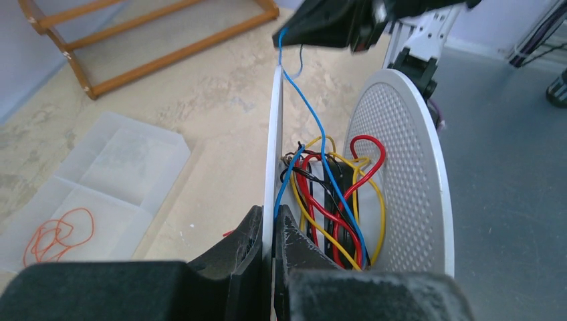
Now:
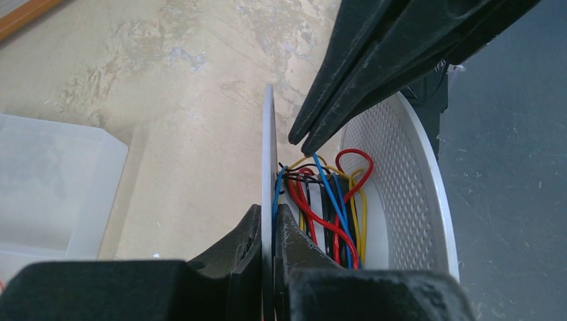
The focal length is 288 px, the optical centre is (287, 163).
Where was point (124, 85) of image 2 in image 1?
[197, 114]
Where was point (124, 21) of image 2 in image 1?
[207, 77]
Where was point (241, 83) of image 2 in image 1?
hidden
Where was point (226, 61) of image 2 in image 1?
[267, 109]
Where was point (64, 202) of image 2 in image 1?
[142, 180]
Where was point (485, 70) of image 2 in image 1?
[456, 141]
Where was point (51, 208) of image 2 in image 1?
[133, 182]
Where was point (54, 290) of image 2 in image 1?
on the gripper
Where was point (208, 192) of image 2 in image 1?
[236, 190]
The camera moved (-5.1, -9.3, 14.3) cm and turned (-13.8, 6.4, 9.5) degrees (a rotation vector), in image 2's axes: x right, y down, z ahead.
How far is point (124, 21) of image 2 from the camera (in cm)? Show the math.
Match in image 1: (207, 77)
Lens distortion: small
Without the rotation = (207, 77) rotated by (13.8, -6.4, -9.5) degrees = (139, 9)
Disparity in x = 139 - 124 = 15 px
Pixels from centre = 139 - 287 = -148 px
Depth = (focal length · move right - pixels from centre · move ahead) / disparity = (288 · (-5.1) - (-148) · 14.3) / 15 = (-1468.8 - (-2116.4)) / 15 = 647.6 / 15 = 43.2 cm
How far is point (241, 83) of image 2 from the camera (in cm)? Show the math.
Match in image 1: hidden, so can't triangulate
Depth by eye ≈ 41.5 cm
